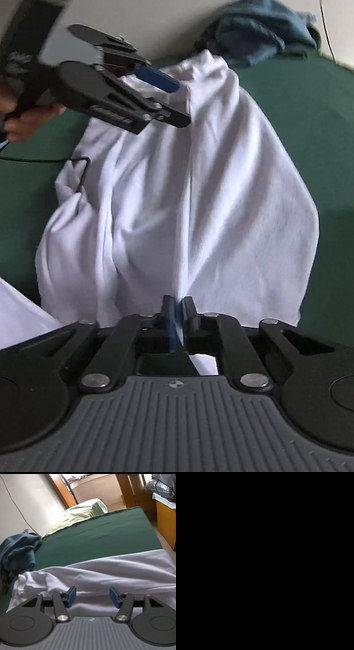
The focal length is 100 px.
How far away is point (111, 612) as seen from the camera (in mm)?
156

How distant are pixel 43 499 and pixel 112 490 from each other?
6.013 ft

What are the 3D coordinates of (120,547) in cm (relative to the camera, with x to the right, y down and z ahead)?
(8.3, -3.9, 24.9)

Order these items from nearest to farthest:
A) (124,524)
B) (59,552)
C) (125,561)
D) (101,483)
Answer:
(125,561) < (124,524) < (59,552) < (101,483)

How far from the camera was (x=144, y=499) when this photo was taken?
1.049 metres

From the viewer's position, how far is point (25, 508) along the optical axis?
672mm

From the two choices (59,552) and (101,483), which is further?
(101,483)

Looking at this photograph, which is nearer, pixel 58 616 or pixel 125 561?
pixel 58 616

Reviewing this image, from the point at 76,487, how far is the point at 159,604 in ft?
8.683

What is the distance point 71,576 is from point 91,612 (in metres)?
0.102

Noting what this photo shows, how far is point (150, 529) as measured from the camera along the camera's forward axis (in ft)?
0.787

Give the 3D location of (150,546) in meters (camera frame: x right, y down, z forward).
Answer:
(0.150, -0.039, 0.209)

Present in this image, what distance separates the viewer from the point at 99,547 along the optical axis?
0.281 meters

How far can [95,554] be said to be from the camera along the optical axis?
26.9cm

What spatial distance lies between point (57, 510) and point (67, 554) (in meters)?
1.019

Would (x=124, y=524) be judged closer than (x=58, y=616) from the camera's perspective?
No

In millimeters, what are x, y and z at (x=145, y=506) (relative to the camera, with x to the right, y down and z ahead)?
(815, -813, 1121)

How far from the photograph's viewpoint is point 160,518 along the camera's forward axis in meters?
0.980

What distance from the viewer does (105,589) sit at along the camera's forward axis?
180 millimetres

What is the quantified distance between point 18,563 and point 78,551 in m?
0.328

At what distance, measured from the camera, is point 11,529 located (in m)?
0.562

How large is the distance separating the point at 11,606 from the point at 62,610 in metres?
0.367

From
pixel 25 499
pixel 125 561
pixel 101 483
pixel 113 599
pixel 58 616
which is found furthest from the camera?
pixel 101 483
